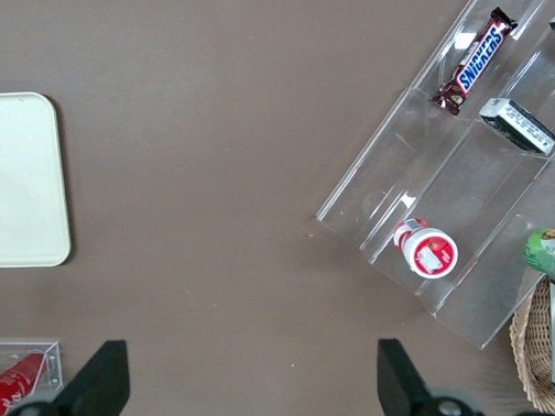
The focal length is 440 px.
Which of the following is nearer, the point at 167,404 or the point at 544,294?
the point at 544,294

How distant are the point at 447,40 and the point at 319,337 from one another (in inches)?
17.88

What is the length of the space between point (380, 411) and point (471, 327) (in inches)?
8.48

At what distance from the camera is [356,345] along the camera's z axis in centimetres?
66.0

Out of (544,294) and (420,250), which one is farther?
(544,294)

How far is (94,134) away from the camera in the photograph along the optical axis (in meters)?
0.622

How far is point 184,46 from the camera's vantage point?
1.945 feet

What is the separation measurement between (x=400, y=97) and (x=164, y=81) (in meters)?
0.325

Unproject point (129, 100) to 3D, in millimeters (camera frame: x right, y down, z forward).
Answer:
(-207, -151, 611)

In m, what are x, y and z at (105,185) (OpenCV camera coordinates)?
(-0.249, -0.033, 0.635)

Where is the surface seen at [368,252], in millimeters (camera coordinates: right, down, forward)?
(130, 64, 625)

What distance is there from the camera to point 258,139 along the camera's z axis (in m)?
0.612

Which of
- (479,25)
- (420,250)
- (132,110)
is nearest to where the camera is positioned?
(420,250)

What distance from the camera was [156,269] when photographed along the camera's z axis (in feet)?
2.150

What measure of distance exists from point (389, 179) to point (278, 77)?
0.210m

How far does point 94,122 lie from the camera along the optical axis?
61.9 centimetres

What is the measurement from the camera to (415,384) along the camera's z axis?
0.366 feet

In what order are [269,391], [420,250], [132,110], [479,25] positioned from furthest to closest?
1. [269,391]
2. [132,110]
3. [479,25]
4. [420,250]

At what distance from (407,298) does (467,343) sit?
11.2 centimetres

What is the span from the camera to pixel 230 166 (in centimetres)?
62.1

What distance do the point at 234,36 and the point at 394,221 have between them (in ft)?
1.104

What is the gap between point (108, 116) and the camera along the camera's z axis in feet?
2.023

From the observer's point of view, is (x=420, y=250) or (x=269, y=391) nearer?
(x=420, y=250)
